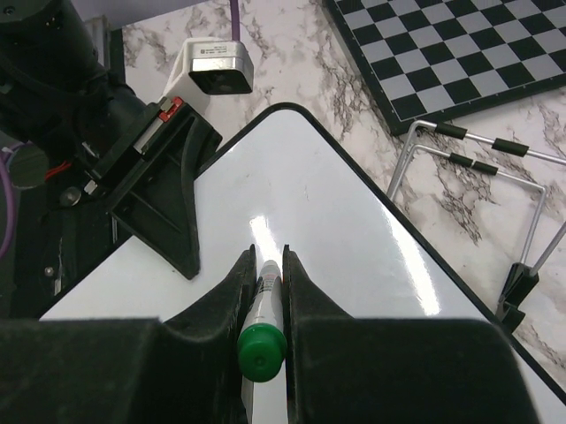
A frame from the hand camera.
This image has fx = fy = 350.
viewer distance to the spot at pixel x=325, y=105 = 479 millimetres
camera-to-spot at pixel x=455, y=71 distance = 449 millimetres
the spot at pixel x=515, y=178 depth from viewpoint = 392 millimetres
the spot at pixel x=122, y=85 depth (from camera) = 284 millimetres
the spot at pixel x=16, y=200 vs the spot at pixel x=511, y=218 depth delta = 93 millimetres
Euclidean distance the spot at pixel x=122, y=85 to the spot at pixel x=325, y=105 = 276 millimetres
the spot at pixel x=542, y=94 depth value = 443 millimetres
